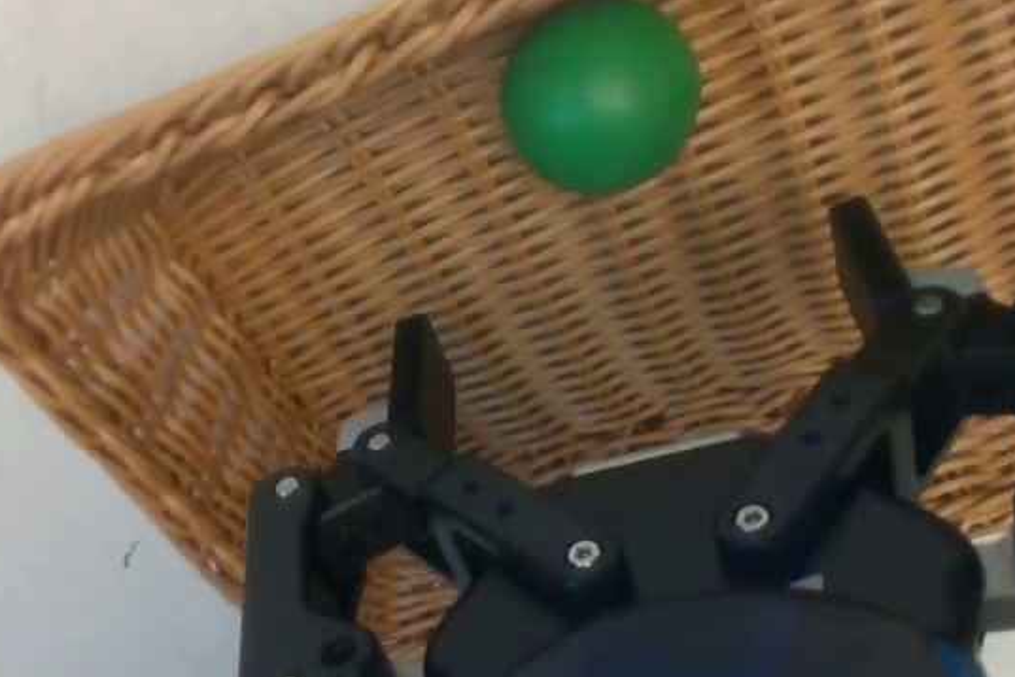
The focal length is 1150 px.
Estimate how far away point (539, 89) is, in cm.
24.7
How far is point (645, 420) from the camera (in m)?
0.35
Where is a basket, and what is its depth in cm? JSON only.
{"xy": [191, 273], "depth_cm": 32.0}
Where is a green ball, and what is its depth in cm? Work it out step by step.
Pixel: (603, 80)
Opposite edges: (513, 139), (691, 50)
Size in pixels = sqrt((691 - 513)^2 + (139 - 50)^2) = 199 px
True size: about 4.2 cm
Distance from the camera = focal length * true size / size in pixels = 1150 * 4.2 / 199 = 24.3 cm
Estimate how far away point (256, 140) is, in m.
0.29
